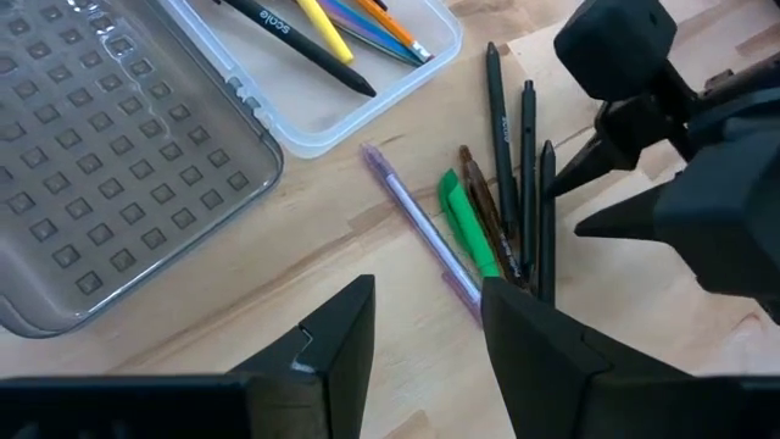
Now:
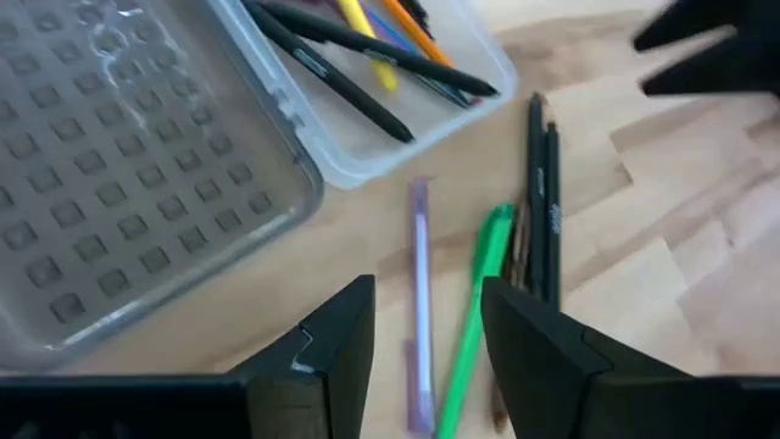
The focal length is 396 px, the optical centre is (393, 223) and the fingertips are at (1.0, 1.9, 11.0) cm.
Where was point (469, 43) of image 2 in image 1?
[419, 6]
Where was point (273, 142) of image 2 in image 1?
[240, 125]
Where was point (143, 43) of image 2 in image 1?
[119, 55]
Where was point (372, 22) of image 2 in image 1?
[323, 3]
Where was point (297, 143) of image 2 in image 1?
[258, 123]
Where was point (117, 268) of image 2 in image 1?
[124, 248]
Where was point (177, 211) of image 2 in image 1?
[167, 196]
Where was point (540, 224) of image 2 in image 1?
[507, 174]
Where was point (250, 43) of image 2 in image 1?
[204, 40]
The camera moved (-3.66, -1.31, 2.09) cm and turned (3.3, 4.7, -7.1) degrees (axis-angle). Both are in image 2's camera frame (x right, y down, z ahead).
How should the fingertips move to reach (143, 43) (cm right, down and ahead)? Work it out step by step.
In image 1: (119, 55)
Lens distortion: small
Corrected for the turn = (119, 55) rotated by (-3.3, -4.7, 7.1) degrees = (99, 37)
Parallax in x = 99 - 143 = -44 px
Pixels from centre = 99 - 393 = -294 px
Depth = (focal length × move right - pixels from centre × move ahead) / parallax = (396 × (-3.66) - (-294) × 2.09) / (-44) = (-1449.36 - (-614.46)) / (-44) = -834.9 / (-44) = 19.0 cm
Right of the camera ≈ -12.2 cm
Down from the camera ≈ -8.8 cm
From the fingertips = (right, down, depth) - fingertips = (-12.2, -8.8, 19.0) - (1.0, 1.9, 11.0) = (-13.2, -10.7, 8.0) cm
Is that point where the fingertips would close? no
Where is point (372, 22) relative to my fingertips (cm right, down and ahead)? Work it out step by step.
In image 1: (323, 3)
Lens distortion: small
Corrected for the turn = (323, 3) rotated by (-3.3, -4.7, 7.1) degrees = (318, 20)
Parallax in x = 318 - 372 = -54 px
Pixels from centre = 318 - 393 = -75 px
Depth = (focal length × move right - pixels from centre × move ahead) / parallax = (396 × (-3.66) - (-75) × 2.09) / (-54) = (-1449.36 - (-156.75)) / (-54) = -1292.61 / (-54) = 23.9 cm
Right of the camera = (x - centre x) × depth / focal length = (372 - 393) × 23.9 / 396 = -1.3 cm
Down from the camera = (y - centre y) × depth / focal length = (22 - 223) × 23.9 / 396 = -12.1 cm
From the fingertips = (right, down, depth) - fingertips = (-1.3, -12.1, 23.9) - (1.0, 1.9, 11.0) = (-2.3, -14.0, 12.9) cm
Is that point where the fingertips would close? no
